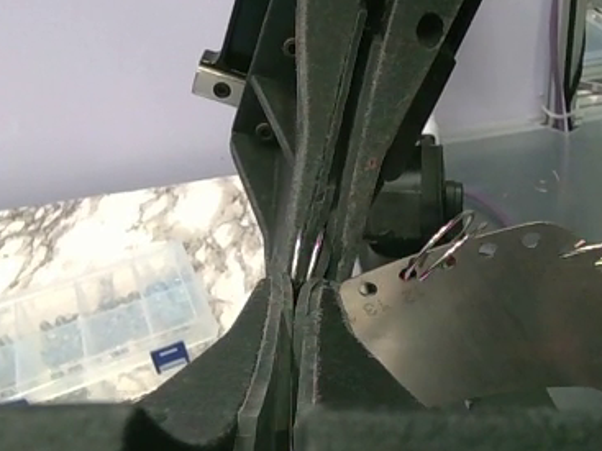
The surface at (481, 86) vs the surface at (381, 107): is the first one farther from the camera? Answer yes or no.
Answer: Yes
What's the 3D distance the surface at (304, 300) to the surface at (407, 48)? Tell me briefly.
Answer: Around 7.6 cm, point to point.
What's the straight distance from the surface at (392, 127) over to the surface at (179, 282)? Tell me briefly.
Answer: Best guess: 45.2 cm.
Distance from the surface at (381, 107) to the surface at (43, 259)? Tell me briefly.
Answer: They're about 60.9 cm apart.
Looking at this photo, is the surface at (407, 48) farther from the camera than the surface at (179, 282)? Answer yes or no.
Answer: No
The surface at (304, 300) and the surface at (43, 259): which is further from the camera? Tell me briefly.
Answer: I think the surface at (43, 259).
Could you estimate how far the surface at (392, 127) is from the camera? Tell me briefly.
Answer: It's 16.5 cm away.
